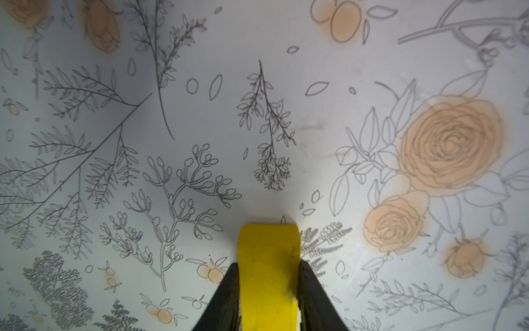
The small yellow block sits 0.7 in from the gripper's fingertips.
